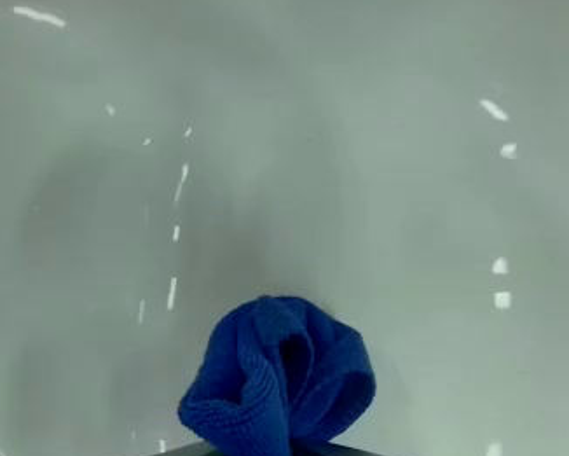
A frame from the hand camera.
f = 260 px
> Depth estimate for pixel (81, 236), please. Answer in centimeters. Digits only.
13.9
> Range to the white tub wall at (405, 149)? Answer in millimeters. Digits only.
149
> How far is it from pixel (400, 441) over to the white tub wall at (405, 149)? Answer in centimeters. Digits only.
15.4
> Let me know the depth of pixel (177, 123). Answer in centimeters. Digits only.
16.0
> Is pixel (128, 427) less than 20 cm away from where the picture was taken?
yes
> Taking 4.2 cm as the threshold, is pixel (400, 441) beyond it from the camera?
yes
